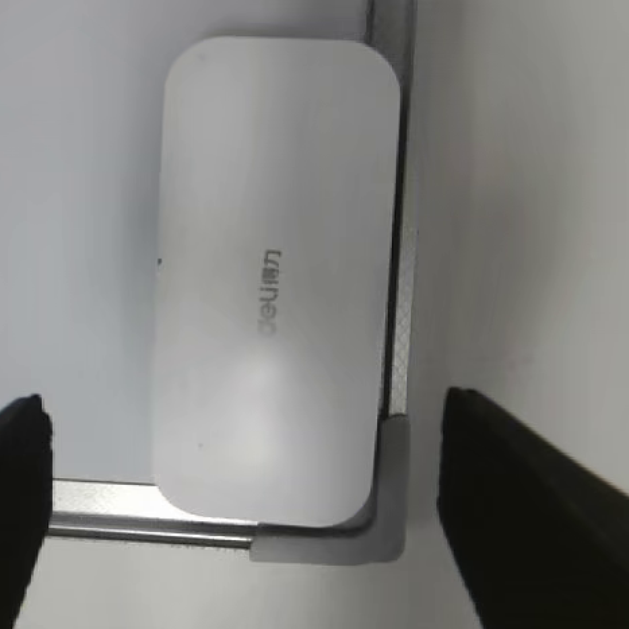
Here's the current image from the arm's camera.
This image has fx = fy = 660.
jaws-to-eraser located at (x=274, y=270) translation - right by 0.9 centimeters; up by 0.9 centimeters; forward by 5.8 centimeters
